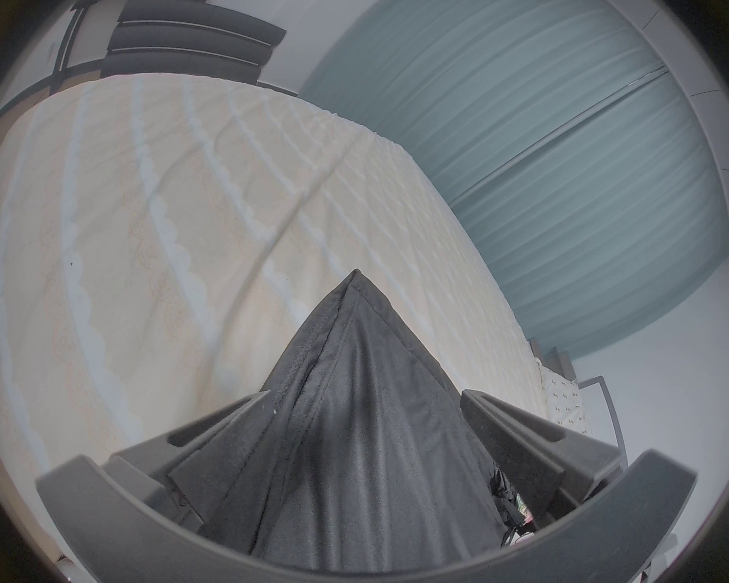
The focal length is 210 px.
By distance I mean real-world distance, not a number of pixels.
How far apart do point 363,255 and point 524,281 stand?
59.23 inches

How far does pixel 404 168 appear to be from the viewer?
0.74 m

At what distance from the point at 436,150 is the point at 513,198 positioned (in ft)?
1.97

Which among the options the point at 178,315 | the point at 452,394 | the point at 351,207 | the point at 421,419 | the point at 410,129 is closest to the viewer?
the point at 178,315

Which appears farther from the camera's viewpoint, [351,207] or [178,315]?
[351,207]

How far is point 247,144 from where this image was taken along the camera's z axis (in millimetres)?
215

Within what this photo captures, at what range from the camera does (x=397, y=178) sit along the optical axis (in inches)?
22.78

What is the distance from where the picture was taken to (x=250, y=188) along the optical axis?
0.627ft

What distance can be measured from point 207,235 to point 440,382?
30.3 centimetres

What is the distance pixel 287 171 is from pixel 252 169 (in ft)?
0.18

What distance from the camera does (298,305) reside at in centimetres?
17.1

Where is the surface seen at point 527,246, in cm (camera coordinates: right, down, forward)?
(110.1, -30.9, 114.6)

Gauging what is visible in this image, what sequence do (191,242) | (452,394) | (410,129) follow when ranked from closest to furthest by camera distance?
(191,242) → (452,394) → (410,129)

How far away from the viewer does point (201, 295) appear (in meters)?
0.12

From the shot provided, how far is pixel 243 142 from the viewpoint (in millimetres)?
213

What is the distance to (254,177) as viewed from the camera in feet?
0.66

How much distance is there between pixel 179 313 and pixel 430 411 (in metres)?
0.26

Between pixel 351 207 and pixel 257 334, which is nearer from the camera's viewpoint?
pixel 257 334

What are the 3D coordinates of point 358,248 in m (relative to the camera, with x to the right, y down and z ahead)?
(-0.008, -0.057, 0.268)

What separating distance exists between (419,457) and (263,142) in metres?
0.44

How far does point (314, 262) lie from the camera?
0.672 ft

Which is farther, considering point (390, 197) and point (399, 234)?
point (390, 197)

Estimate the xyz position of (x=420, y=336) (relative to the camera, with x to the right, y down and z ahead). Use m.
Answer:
(0.077, 0.062, 0.273)
